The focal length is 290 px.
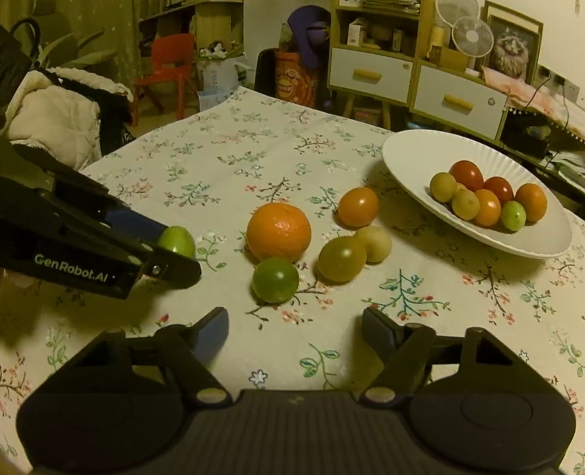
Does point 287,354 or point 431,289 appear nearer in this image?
point 287,354

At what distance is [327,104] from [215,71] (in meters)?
0.702

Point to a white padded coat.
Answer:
(56,120)

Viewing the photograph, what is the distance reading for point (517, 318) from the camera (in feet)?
0.491

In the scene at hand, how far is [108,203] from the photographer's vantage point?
15.5 cm

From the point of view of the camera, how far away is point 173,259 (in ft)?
0.507

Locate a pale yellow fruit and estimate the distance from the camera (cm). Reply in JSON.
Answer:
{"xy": [375, 243], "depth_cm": 18.3}

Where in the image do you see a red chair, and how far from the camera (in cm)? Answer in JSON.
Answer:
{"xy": [171, 68], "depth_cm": 133.2}

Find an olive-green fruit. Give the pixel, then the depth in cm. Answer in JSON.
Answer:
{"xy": [341, 259], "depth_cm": 17.0}

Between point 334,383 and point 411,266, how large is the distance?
100 millimetres

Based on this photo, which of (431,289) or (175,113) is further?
(175,113)

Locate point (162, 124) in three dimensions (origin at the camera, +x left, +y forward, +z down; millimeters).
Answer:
(694, 1334, -609)

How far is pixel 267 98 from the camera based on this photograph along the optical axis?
1.504 feet

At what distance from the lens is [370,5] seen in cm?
82.9

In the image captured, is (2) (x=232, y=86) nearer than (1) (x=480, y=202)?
No

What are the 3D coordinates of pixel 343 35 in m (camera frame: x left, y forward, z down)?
(-0.220, 1.010, -0.886)

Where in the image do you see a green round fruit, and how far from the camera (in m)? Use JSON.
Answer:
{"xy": [275, 279], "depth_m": 0.159}

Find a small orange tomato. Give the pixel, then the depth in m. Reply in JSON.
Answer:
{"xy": [358, 207], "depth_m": 0.210}

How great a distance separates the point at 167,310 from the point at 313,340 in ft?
0.295

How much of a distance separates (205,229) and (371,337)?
149 millimetres

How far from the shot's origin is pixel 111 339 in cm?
7.0

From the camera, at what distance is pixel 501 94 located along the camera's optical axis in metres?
0.735

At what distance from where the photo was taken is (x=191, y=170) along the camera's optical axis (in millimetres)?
281
